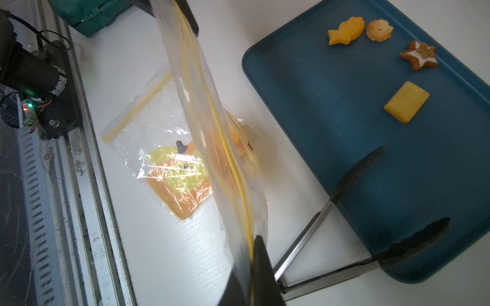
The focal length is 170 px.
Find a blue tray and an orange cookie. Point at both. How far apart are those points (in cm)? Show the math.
Blue tray: at (325, 88), depth ≈ 27.1 cm
Orange cookie: at (378, 30), depth ≈ 28.0 cm
Gap in the image plane ≈ 12.9 cm
Depth gap = 28.0 - 27.1 = 0.9 cm
Total distance = √(gap in the image plane² + depth gap²) = √(12.9² + 0.9²) = 12.9 cm
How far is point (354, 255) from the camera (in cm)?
21.8
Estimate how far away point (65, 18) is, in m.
0.33
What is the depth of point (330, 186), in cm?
23.7
